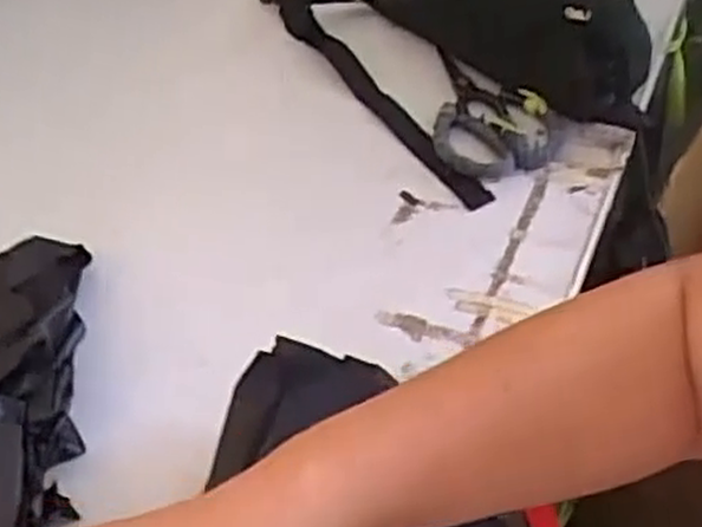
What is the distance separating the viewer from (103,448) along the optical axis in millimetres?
598

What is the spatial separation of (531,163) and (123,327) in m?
0.35

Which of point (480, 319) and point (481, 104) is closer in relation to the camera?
point (480, 319)

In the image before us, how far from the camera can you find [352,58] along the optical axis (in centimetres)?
83.8

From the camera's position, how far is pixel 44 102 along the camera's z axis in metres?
1.28

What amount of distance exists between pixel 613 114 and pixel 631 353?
0.44 metres

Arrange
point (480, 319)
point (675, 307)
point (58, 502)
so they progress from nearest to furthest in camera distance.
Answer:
point (675, 307), point (58, 502), point (480, 319)

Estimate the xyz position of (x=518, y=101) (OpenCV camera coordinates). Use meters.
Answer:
(0.144, -0.139, 0.783)

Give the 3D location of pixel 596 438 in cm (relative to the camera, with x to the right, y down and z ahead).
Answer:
(10.1, 7.2, 36.3)

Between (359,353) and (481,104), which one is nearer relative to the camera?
(359,353)

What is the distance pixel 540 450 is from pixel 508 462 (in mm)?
14

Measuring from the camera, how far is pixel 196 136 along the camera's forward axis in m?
0.95

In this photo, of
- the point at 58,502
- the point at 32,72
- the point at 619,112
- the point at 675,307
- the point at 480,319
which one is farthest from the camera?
the point at 32,72

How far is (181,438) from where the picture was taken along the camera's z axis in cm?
59.4

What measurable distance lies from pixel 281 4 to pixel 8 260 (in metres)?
0.39

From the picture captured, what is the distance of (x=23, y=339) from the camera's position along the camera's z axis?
0.59 meters

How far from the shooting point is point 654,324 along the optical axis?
366 mm

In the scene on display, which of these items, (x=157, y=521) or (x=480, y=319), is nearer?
(x=157, y=521)

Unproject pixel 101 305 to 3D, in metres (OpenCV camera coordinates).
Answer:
(-0.207, 0.036, 0.760)

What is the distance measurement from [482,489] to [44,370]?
1.111 feet

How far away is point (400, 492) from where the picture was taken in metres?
0.33

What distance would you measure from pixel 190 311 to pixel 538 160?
0.31 m

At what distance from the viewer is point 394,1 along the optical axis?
88.4 cm
